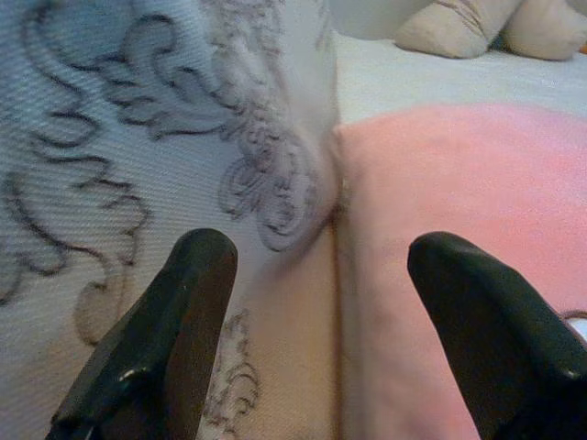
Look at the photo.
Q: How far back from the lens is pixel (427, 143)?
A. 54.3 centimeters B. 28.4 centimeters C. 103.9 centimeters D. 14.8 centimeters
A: B
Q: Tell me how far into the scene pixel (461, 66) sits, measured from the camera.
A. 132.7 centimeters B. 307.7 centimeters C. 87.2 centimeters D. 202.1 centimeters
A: C
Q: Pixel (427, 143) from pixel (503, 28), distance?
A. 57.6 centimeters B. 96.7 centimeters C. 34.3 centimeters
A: B
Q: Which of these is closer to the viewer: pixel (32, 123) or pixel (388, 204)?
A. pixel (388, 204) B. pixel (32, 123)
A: B
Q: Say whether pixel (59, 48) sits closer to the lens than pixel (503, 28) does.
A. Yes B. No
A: A
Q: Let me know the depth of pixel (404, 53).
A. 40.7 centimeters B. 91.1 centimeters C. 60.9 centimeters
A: B
